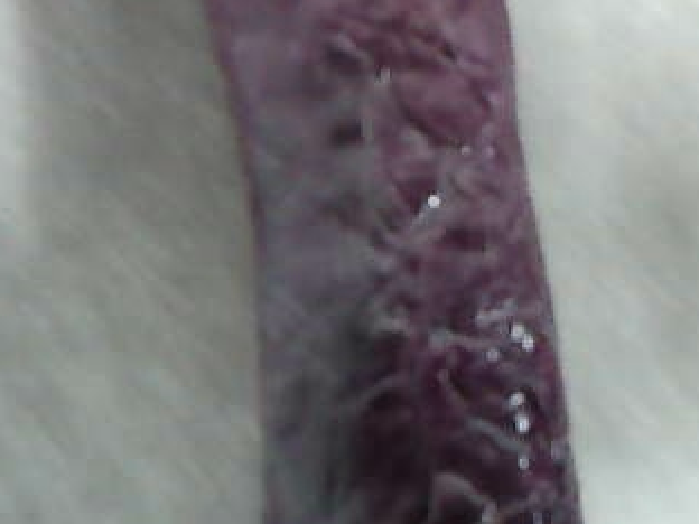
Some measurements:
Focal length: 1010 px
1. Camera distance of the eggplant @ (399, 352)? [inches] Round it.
4 in.
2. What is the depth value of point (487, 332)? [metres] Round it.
0.10 m.
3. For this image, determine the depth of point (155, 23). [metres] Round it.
0.15 m.
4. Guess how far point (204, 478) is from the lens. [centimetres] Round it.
15 cm.
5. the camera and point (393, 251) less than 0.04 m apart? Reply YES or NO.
NO.
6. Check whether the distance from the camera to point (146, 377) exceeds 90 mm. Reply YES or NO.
YES.
